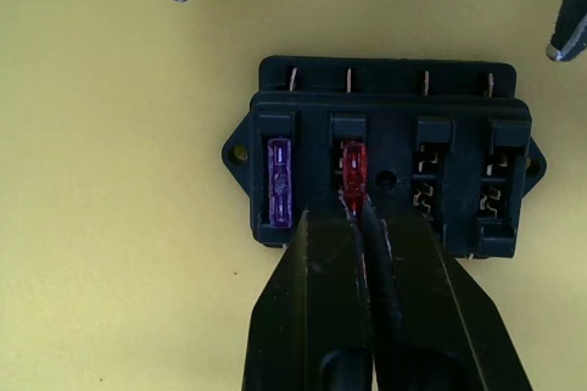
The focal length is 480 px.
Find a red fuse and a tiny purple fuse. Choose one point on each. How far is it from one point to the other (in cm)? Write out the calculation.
Red fuse: at (353, 157), depth ≈ 10.6 cm
Tiny purple fuse: at (280, 178), depth ≈ 10.7 cm
Difference in the image plane ≈ 1.7 cm
Depth difference = 10.7 - 10.6 = 0.1 cm
Total distance = √(difference in the image plane² + depth difference²) = √(1.7² + 0.1²) = 1.7 cm
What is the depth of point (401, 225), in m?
0.080
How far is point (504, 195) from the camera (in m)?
0.110
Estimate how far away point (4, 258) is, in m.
0.132
